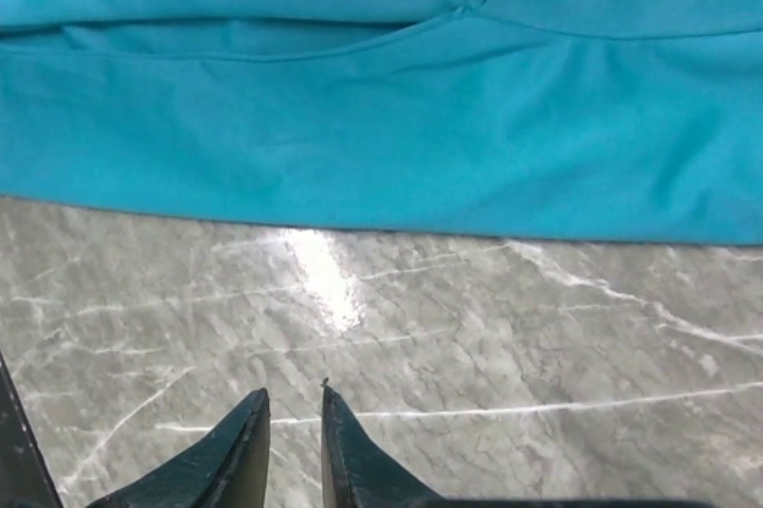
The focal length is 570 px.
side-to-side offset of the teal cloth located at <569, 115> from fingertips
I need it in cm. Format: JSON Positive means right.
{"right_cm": 11.8}
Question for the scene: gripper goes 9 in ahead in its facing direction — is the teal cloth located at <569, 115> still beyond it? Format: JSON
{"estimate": false}
